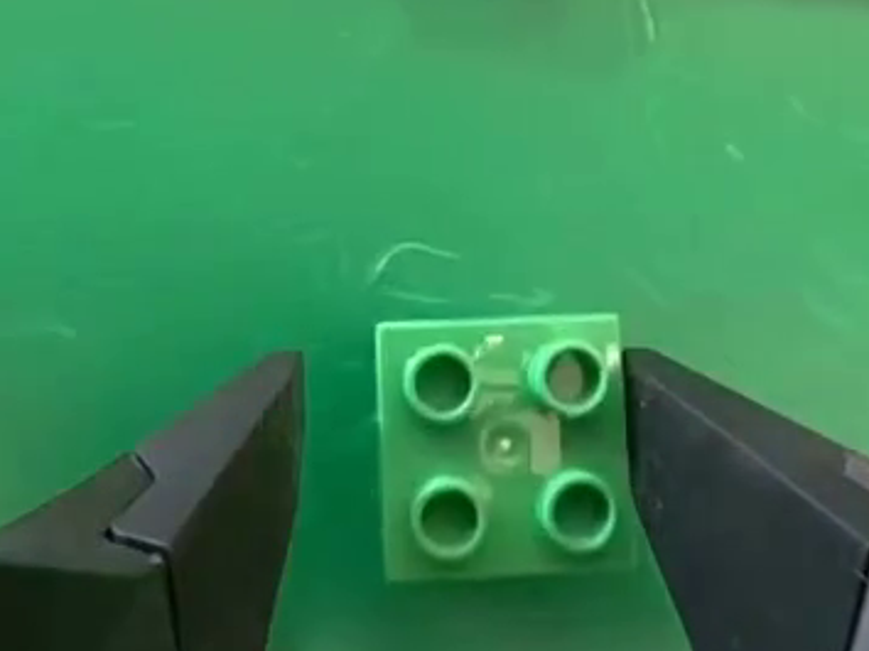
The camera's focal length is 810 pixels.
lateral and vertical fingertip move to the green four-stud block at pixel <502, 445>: Right 2 mm, then down 4 mm.
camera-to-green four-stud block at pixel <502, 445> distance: 105 mm.
